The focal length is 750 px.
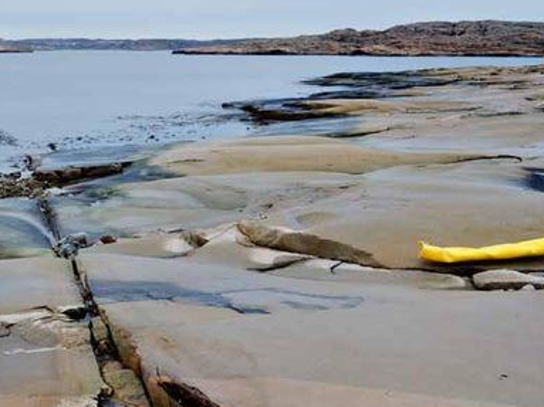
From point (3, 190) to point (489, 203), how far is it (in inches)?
335

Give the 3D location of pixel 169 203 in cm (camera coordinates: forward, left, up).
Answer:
(1111, 154, 0)

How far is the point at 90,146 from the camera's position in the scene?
19.7m

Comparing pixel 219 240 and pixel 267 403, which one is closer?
pixel 267 403

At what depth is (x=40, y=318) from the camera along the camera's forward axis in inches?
230

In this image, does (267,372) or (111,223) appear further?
(111,223)

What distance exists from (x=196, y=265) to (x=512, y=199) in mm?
3947

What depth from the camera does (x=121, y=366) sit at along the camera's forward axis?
4.98m

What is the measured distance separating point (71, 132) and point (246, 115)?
24.8 ft

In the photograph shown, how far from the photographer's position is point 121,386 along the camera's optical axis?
15.3 ft

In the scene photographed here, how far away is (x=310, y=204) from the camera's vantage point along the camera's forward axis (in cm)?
987

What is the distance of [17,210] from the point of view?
11253 millimetres

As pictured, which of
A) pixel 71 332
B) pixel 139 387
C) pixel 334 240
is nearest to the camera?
pixel 139 387

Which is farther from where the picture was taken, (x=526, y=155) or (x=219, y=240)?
(x=526, y=155)

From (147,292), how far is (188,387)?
2676 millimetres

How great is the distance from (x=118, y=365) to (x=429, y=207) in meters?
4.77

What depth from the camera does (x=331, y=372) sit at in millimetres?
4305

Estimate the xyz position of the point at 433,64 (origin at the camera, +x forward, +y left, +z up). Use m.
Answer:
(72.90, -14.31, 12.68)

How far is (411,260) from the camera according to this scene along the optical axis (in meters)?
7.34

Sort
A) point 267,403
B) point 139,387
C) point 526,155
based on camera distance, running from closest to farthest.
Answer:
point 267,403, point 139,387, point 526,155

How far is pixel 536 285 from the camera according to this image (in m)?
6.61

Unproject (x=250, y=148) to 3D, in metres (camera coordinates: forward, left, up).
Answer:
(15.88, 0.49, 1.15)

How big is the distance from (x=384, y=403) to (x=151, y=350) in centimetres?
159
